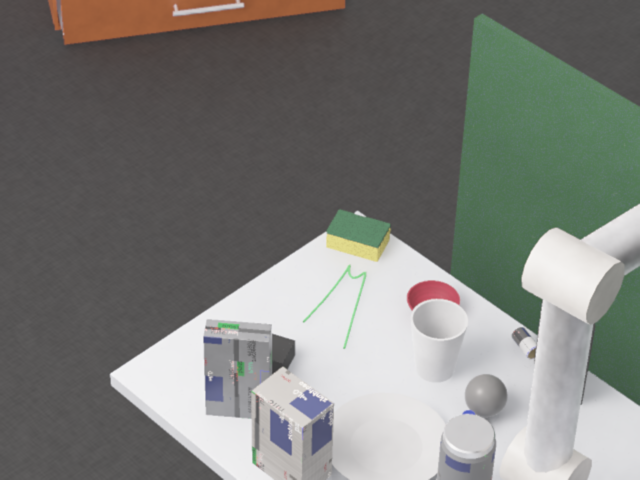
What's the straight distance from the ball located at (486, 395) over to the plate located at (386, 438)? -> I'd say 0.5 ft.
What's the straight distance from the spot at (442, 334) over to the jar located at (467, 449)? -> I'd say 1.1 ft.
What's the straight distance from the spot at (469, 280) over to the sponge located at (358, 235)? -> I'd say 1.7 ft.
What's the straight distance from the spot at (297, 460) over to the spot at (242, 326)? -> I'd say 0.7 ft.
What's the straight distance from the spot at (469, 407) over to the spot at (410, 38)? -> I'd say 6.1 ft.
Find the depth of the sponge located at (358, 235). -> I'd say 10.5 ft.
